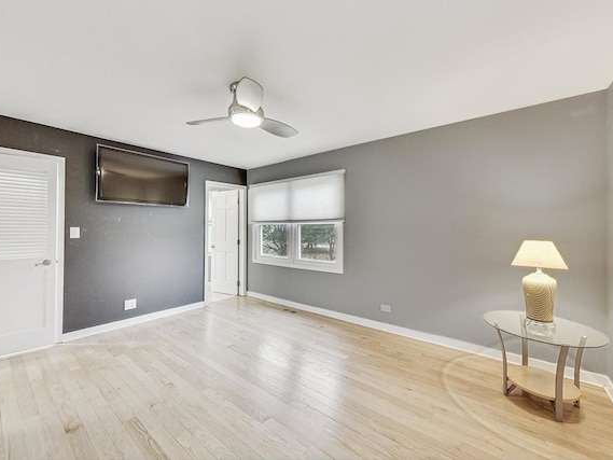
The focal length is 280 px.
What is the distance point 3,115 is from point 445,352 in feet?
16.7

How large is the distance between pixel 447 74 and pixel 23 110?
3820 mm

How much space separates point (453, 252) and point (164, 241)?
3.85 meters

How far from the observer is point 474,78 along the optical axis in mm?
2099

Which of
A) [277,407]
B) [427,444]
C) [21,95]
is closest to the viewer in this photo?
[427,444]

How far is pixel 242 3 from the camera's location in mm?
1423

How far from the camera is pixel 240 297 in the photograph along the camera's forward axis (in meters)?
5.13

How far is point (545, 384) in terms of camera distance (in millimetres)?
2045

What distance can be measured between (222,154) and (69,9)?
275 cm

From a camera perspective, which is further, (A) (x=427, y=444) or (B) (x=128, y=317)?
(B) (x=128, y=317)

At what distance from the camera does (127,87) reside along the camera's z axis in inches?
89.4

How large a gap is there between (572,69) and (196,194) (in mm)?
4481

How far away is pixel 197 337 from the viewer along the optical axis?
10.8ft

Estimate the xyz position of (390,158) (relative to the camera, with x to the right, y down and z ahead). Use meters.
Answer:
(1.05, -0.89, 3.46)

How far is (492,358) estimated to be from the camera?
271 cm

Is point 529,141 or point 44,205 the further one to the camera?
point 44,205

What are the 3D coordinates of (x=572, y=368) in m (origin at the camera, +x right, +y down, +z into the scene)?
(2.28, 1.19, 2.34)

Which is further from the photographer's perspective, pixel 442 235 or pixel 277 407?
pixel 442 235

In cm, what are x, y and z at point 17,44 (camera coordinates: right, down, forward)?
(-179, -115, 176)

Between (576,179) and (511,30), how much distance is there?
5.00 feet

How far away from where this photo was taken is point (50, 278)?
310 cm

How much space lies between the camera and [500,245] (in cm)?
269

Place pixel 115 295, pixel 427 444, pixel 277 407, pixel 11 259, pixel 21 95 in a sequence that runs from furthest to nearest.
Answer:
pixel 115 295
pixel 11 259
pixel 21 95
pixel 277 407
pixel 427 444
